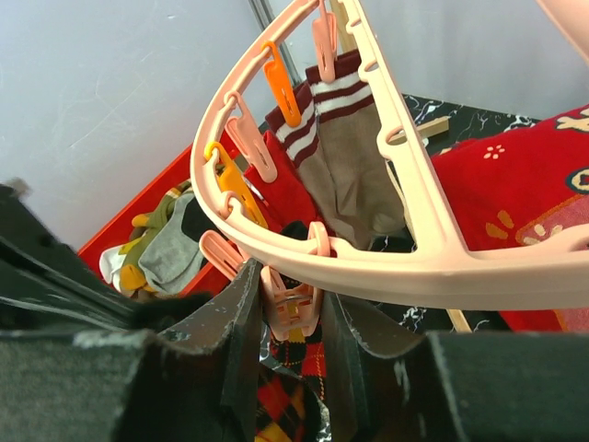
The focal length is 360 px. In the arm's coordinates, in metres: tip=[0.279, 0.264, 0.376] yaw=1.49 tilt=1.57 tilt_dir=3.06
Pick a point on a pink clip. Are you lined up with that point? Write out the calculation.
Pink clip: pixel (294, 308)
Going straight down, the gripper lands at: (293, 271)
Error right in the picture ≈ 0.003 m
Error up in the picture ≈ -0.021 m
Picture right, in the arm's axes = (cos(yaw), sin(yaw)) = (cos(1.49), sin(1.49)) = (0.081, 0.997)
Picture up, in the arm's axes = (-sin(yaw), cos(yaw)) = (-0.997, 0.081)
Move = error right × picture right + error up × picture up = 0.003 × (0.081, 0.997) + (-0.021) × (-0.997, 0.081) = (0.021, 0.001) m
New position = tip + move = (0.279, 0.264) + (0.021, 0.001) = (0.300, 0.265) m
Length of the move = √(0.021² + 0.001²) = 0.021 m
Lined up (within 0.02 m)? 0.021 ≥ 0.02, so no
